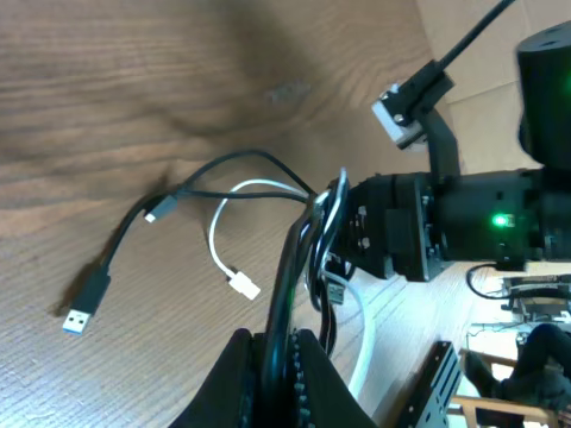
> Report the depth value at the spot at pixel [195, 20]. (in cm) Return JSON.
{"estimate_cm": 35.4}
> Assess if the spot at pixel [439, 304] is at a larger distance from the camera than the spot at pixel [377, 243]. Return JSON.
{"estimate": true}
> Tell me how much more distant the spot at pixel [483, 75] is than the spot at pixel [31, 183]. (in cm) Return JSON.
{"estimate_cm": 53.3}
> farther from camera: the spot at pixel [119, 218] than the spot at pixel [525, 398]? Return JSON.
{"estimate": false}
